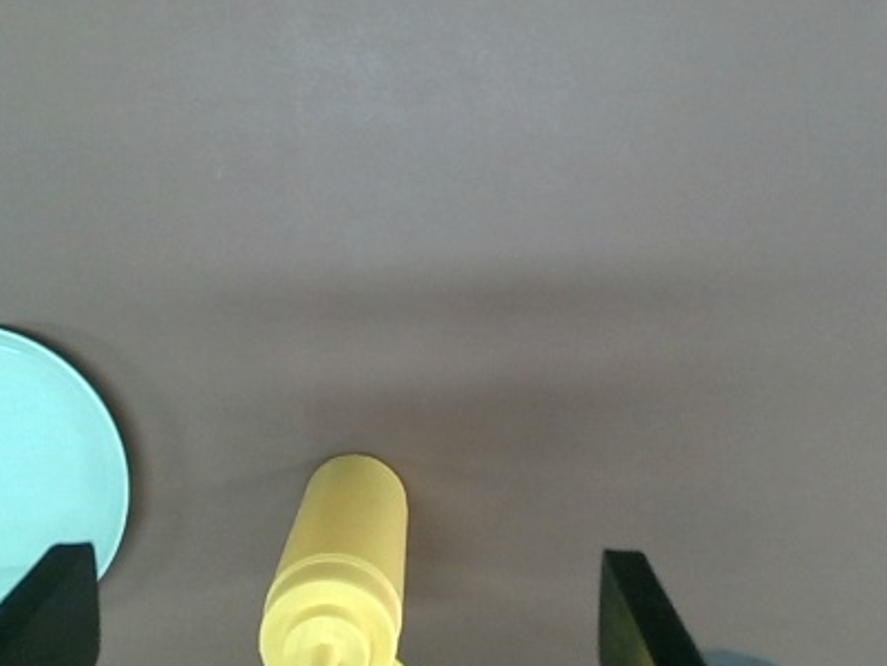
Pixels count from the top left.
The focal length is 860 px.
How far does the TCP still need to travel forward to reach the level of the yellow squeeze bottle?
around 19.0cm
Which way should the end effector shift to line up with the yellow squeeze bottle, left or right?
left
